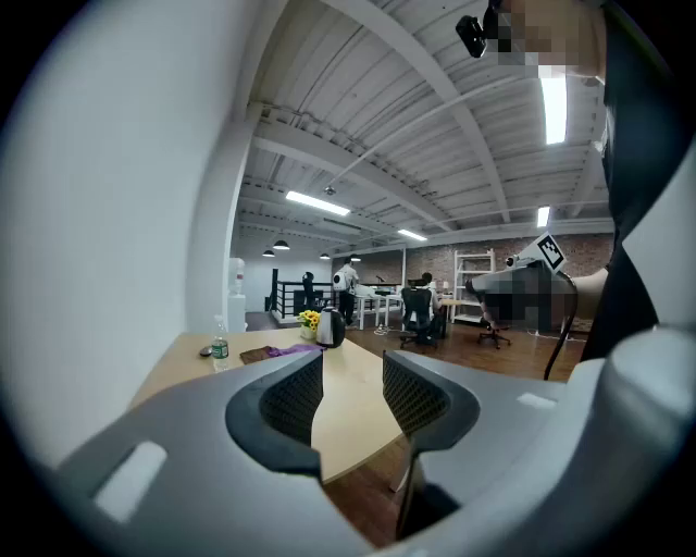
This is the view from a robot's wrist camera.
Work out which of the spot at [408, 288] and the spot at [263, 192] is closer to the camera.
The spot at [408, 288], I think.

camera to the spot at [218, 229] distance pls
1.1 meters.

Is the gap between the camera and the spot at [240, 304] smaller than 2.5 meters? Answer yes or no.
Yes.

